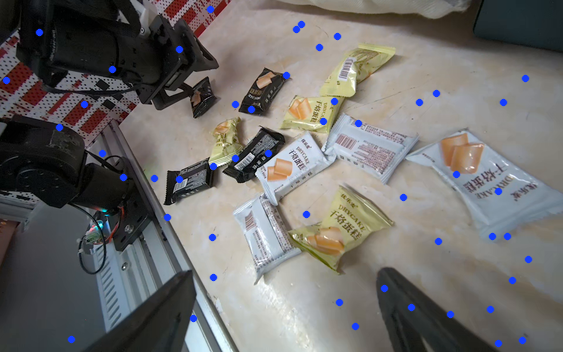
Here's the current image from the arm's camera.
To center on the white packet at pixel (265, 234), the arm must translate left.
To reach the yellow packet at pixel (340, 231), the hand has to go right.
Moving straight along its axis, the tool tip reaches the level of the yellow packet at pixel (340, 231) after 0.062 m.
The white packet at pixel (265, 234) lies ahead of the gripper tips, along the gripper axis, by 0.090 m.
